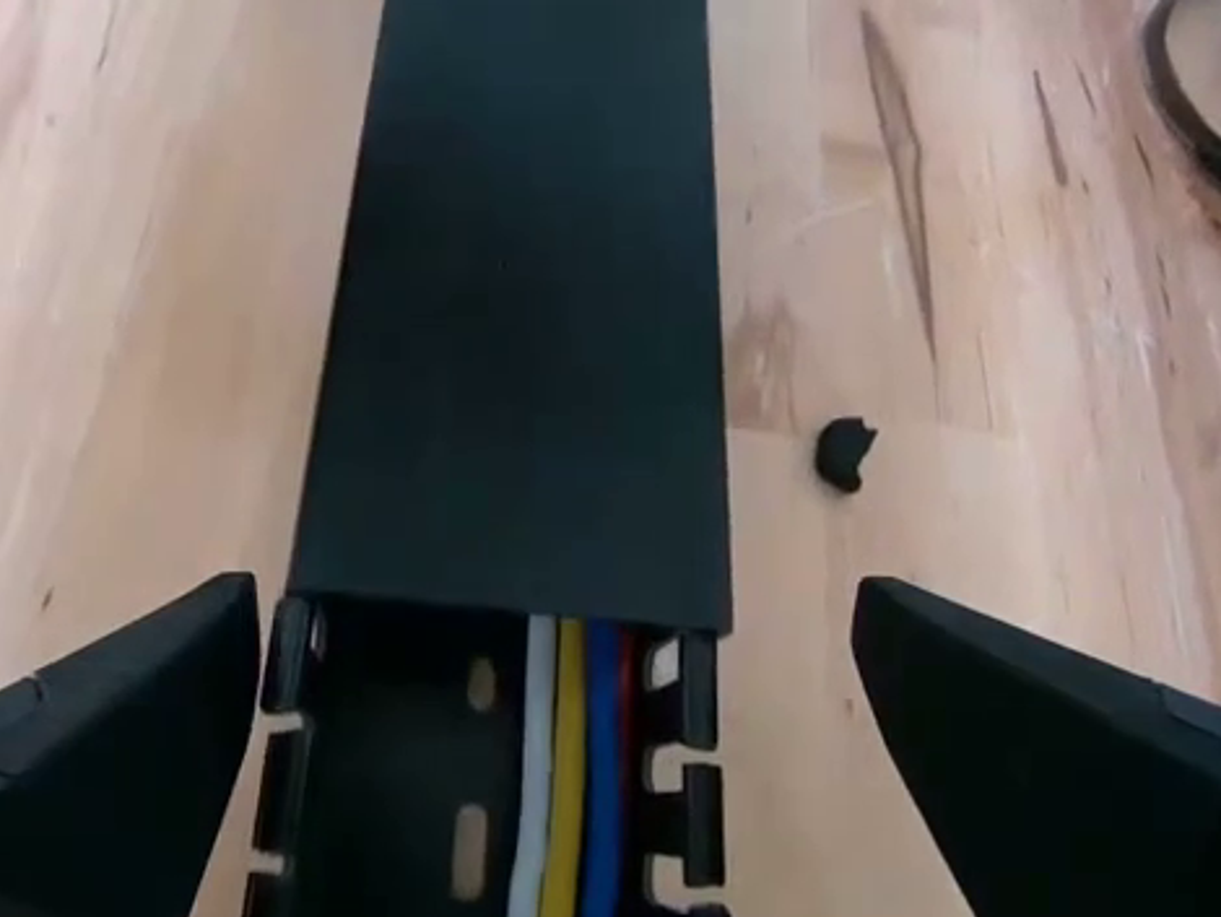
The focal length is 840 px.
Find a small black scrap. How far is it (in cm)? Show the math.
Location: (850, 450)
Edge pixels: (831, 486), (852, 417)
Size in the image = sqrt((852 - 831)^2 + (486 - 417)^2) = 72 px
True size: about 1.4 cm
Depth = focal length * true size / size in the image = 840 * 1.4 / 72 = 16.3 cm
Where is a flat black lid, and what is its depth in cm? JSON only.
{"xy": [515, 289], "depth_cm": 10.7}
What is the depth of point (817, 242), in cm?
18.1
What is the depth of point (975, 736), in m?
0.084
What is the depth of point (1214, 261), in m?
0.193
